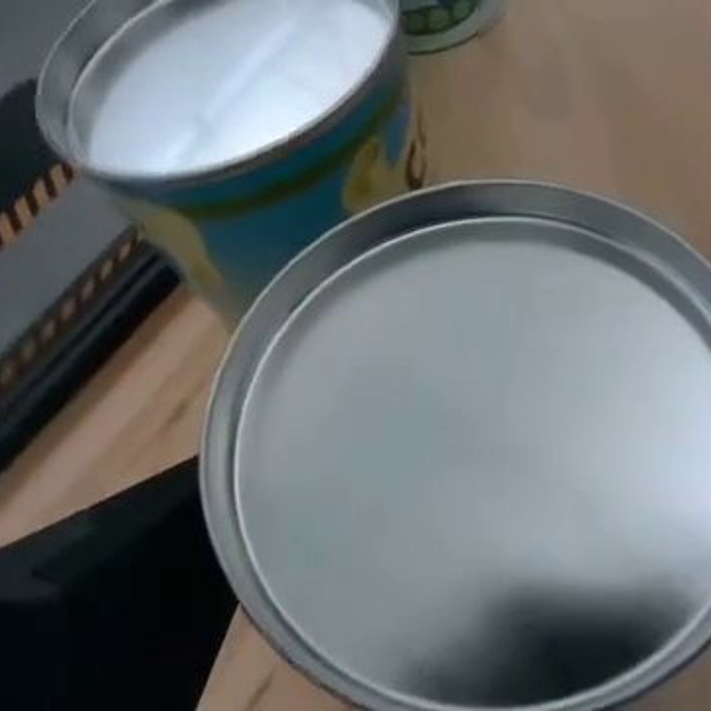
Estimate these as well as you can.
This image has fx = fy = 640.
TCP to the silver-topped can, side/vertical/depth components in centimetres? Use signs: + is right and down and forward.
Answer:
[-0.4, -1.6, -1.9]
